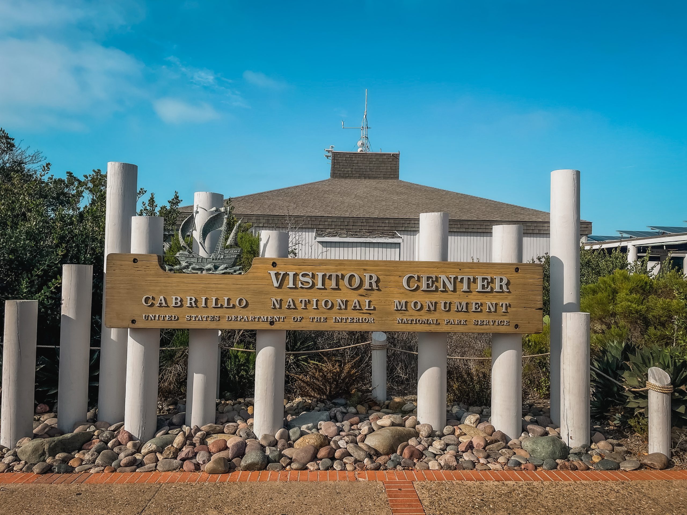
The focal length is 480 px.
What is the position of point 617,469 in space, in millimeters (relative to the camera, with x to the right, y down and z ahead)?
(2859, 2216, 5031)

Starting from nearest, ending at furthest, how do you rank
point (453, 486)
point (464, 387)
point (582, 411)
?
point (453, 486) → point (582, 411) → point (464, 387)

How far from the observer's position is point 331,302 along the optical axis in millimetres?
5602

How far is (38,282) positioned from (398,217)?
30.6ft

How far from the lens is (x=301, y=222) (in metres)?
13.9

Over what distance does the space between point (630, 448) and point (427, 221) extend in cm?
351

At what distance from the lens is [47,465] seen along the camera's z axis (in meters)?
4.91

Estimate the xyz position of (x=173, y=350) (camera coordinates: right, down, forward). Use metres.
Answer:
(-2.75, 1.52, 7.82)

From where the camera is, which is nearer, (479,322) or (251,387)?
(479,322)

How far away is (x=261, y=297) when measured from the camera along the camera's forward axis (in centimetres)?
555

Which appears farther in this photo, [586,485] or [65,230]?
[65,230]

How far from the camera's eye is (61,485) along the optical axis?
455 cm

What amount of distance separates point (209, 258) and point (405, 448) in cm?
308

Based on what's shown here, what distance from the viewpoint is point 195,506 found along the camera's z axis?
4.12 m

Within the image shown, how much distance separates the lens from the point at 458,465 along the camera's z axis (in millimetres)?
5051

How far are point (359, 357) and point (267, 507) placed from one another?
4037mm

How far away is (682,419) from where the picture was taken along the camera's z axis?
18.8 ft

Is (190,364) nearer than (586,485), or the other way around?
(586,485)

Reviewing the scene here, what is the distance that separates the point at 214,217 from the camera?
576cm

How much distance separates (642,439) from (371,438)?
10.7ft

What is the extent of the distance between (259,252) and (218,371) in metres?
1.87

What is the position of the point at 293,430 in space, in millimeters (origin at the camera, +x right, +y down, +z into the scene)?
(-588, 2034, 5664)

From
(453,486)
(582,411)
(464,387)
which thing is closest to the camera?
(453,486)
